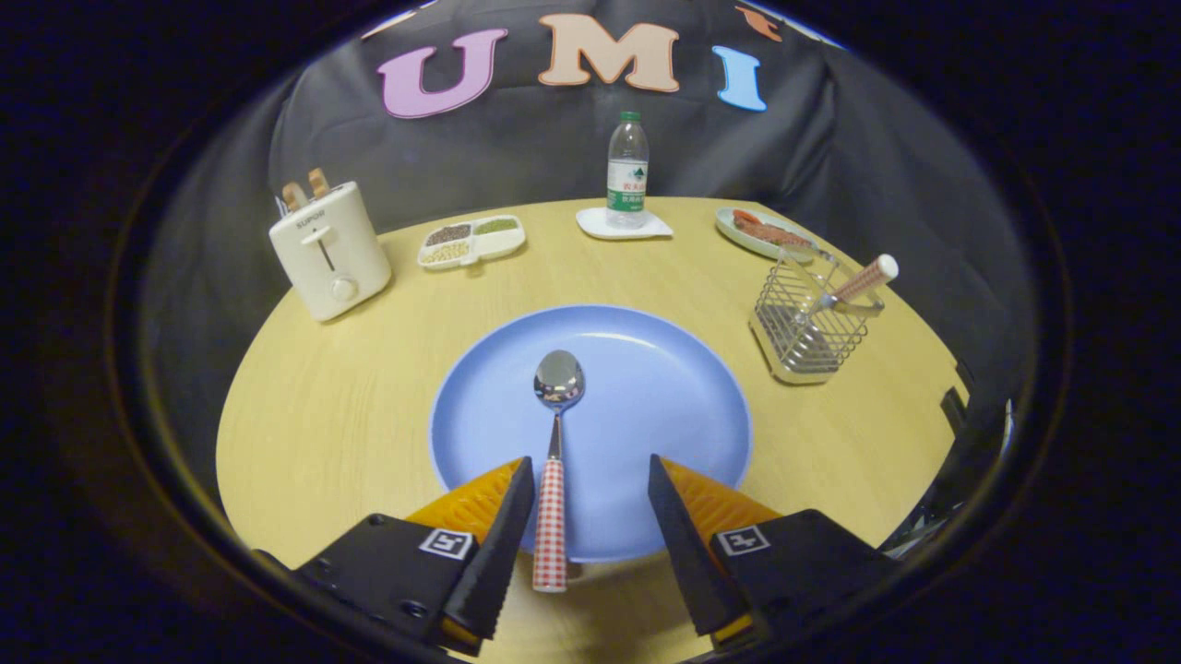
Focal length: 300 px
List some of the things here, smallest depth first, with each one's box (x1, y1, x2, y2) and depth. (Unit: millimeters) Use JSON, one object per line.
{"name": "spoon with checkered handle", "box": [532, 350, 585, 592], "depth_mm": 212}
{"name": "blue plate", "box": [430, 305, 752, 563], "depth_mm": 217}
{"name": "white divided dish", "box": [417, 215, 526, 270], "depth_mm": 368}
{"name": "clear plastic bottle", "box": [606, 112, 649, 229], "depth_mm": 373}
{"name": "white saucer", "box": [576, 208, 674, 240], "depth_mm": 472}
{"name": "white divided dish", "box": [715, 207, 819, 263], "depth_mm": 501}

